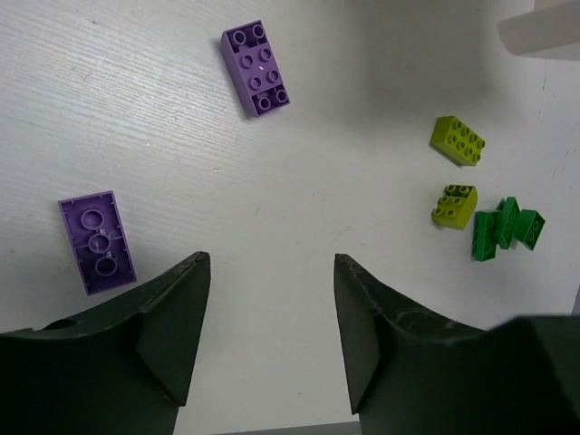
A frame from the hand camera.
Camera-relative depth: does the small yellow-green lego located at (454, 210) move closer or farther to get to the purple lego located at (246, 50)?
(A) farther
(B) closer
B
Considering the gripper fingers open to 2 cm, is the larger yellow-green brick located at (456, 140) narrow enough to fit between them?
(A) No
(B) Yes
A
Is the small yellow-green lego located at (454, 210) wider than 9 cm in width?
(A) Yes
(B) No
B
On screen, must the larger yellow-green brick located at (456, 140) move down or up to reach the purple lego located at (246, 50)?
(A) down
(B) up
B
